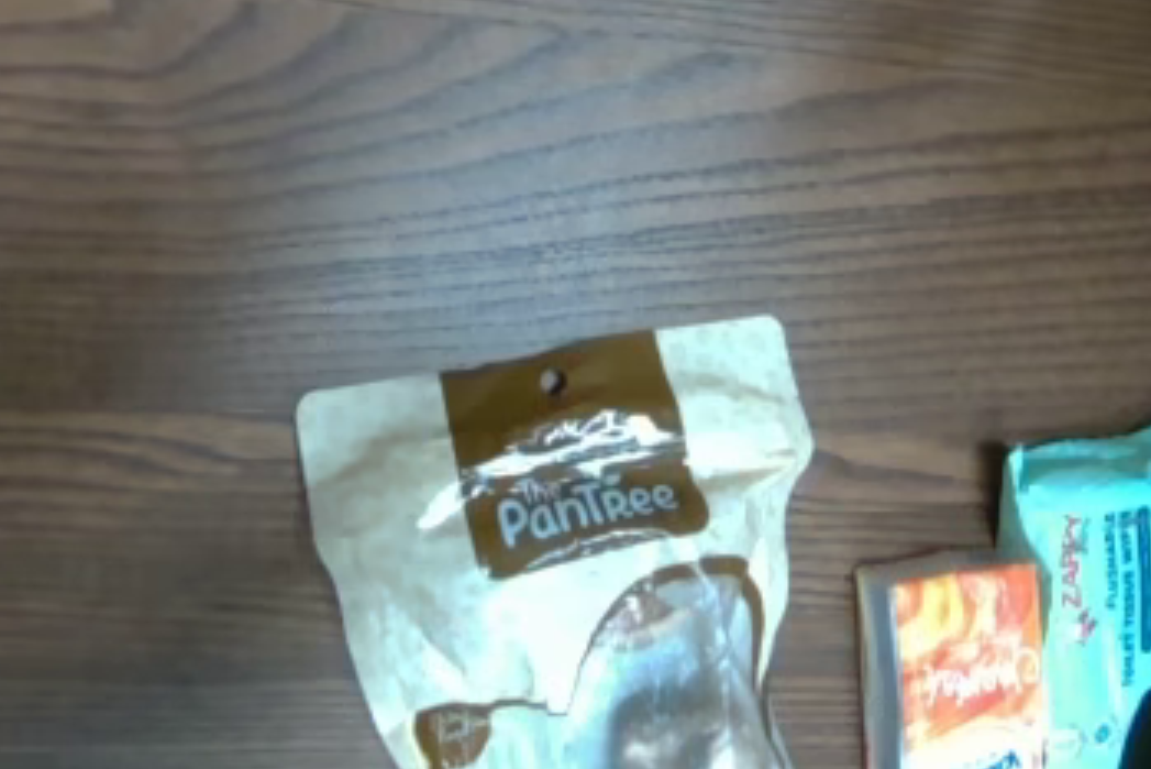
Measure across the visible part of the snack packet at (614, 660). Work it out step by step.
Real span ≈ 12.8 cm
Edge pixels: (364, 692), (773, 641)
Span in pixels = √((773 − 364)² + (692 − 641)²) = 412 px
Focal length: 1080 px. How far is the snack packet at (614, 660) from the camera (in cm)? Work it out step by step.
Depth = focal length × real span / span in pixels = 1080 × 12.8 / 412 = 33.6 cm
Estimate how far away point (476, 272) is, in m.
0.325
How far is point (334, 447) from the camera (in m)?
0.313
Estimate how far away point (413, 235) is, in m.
0.321
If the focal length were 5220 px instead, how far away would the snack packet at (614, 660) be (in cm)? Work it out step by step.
Depth = focal length × real span / span in pixels = 5220 × 12.8 / 412 = 162.2 cm
